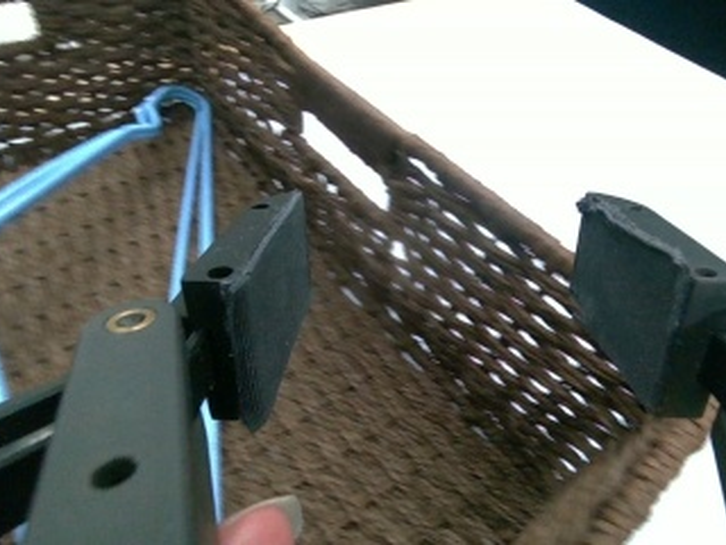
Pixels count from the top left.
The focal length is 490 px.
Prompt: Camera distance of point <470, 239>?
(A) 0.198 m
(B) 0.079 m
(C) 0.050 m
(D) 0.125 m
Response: A

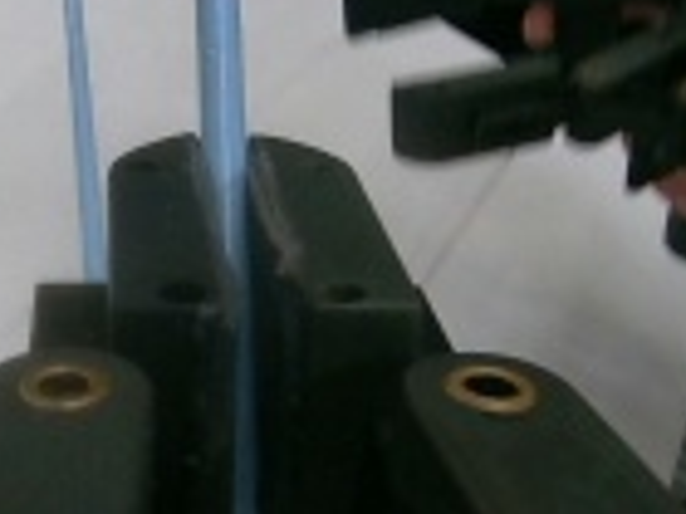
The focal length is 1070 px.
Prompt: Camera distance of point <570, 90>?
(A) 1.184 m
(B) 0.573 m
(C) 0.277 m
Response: C

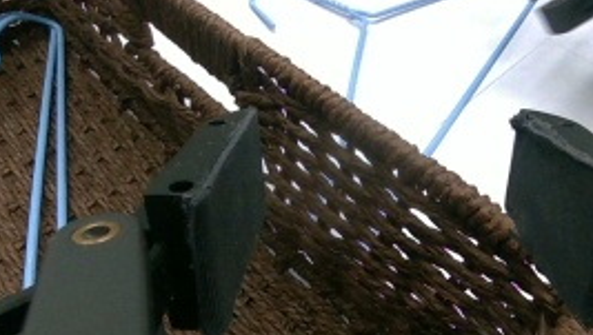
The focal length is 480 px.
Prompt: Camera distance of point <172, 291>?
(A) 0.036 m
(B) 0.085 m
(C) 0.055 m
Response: B

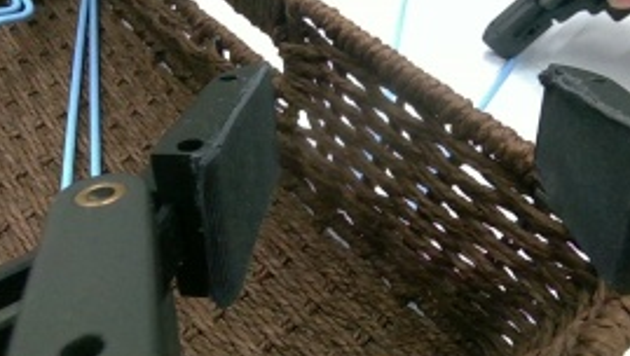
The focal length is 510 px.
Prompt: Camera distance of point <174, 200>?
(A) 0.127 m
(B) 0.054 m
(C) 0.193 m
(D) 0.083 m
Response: D

